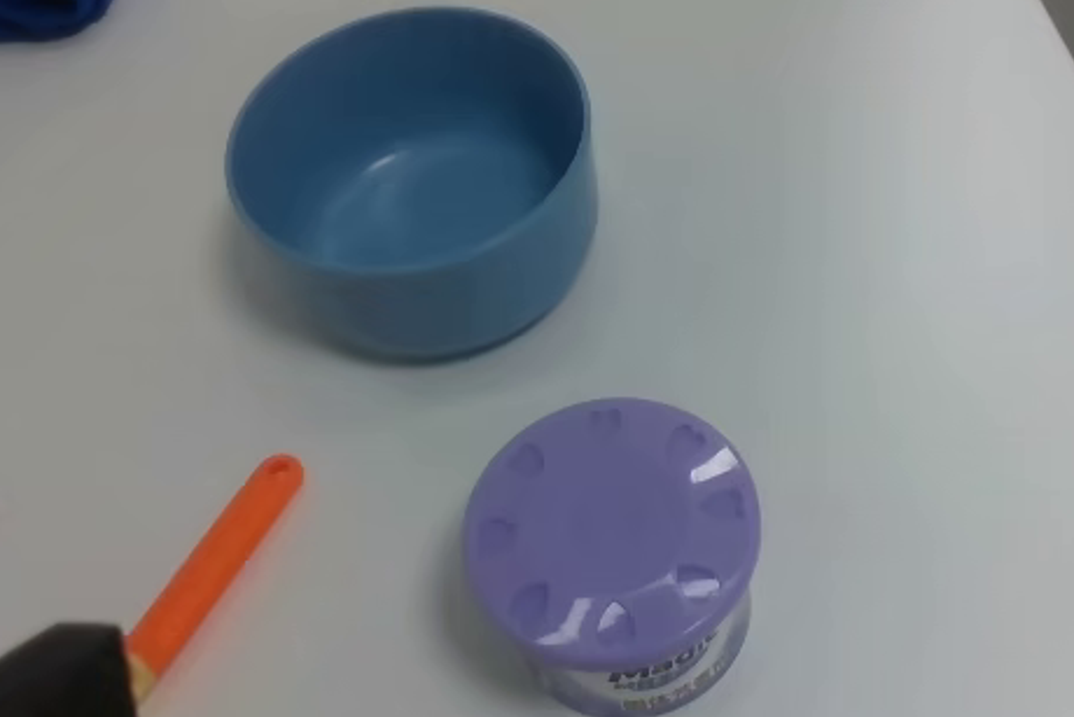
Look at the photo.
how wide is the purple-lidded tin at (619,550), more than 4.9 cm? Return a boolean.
True
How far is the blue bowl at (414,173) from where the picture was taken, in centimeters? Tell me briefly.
Looks like 49.7 cm.
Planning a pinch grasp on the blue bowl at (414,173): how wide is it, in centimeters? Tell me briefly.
Somewhere near 11.0 cm.
